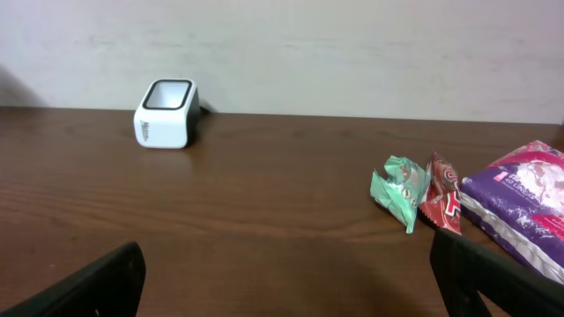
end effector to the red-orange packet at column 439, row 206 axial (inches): 8
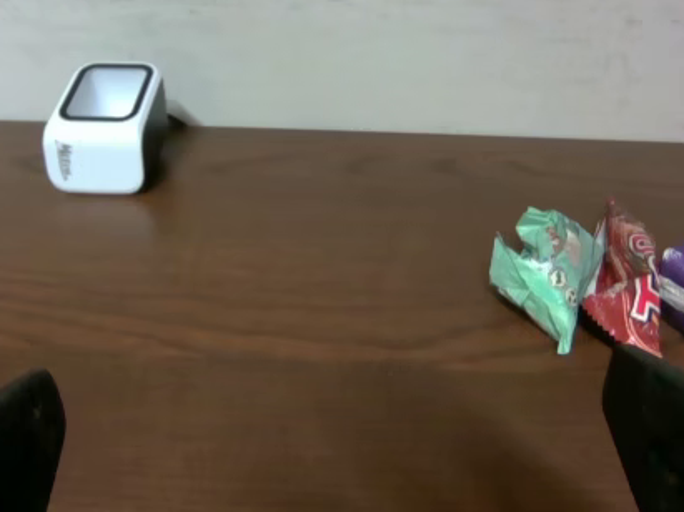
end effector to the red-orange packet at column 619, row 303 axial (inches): 8
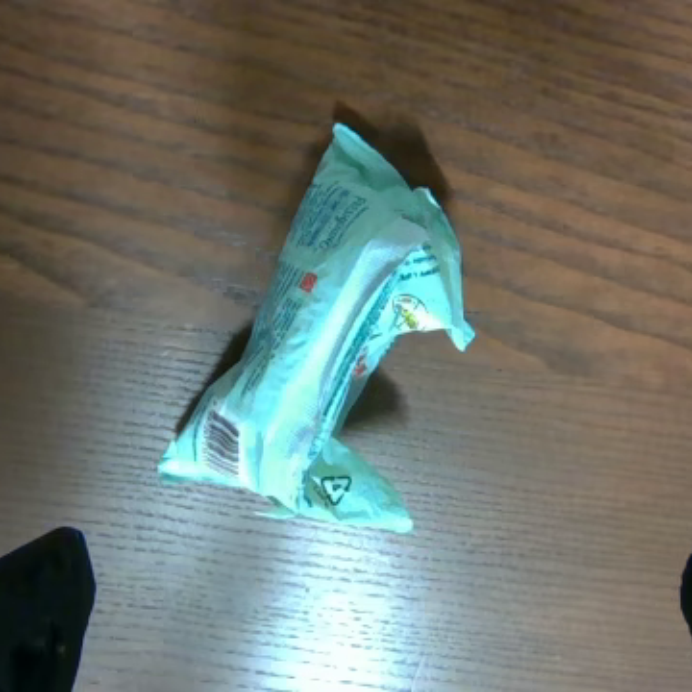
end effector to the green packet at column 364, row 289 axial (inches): 3
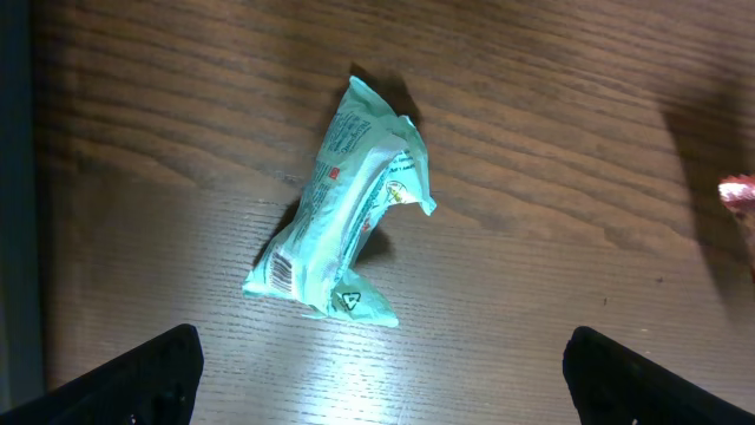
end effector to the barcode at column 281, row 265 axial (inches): 3
